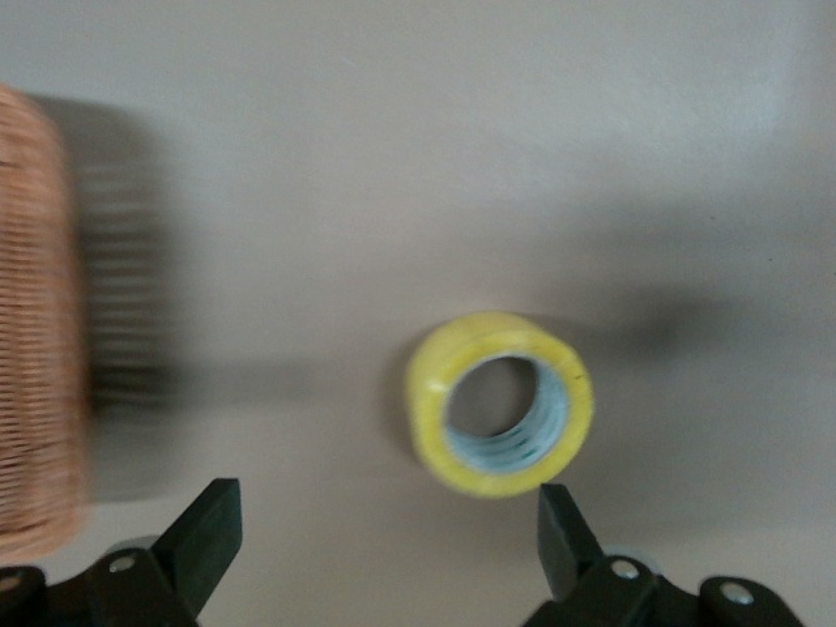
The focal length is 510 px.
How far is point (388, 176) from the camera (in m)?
0.310
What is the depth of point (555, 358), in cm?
29.9
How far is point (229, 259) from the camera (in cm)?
30.7
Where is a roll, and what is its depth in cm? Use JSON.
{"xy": [506, 464], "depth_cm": 32.4}
